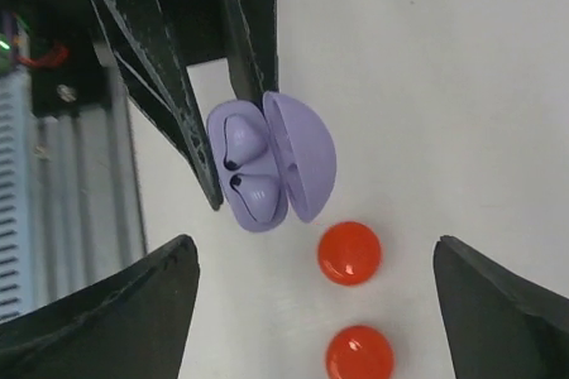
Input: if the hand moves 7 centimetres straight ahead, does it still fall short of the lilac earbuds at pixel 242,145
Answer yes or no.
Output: No.
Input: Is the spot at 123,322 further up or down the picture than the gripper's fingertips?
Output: Down.
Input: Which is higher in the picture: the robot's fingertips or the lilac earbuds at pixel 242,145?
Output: The lilac earbuds at pixel 242,145.
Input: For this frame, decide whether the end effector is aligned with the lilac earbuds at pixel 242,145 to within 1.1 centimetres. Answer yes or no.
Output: No.
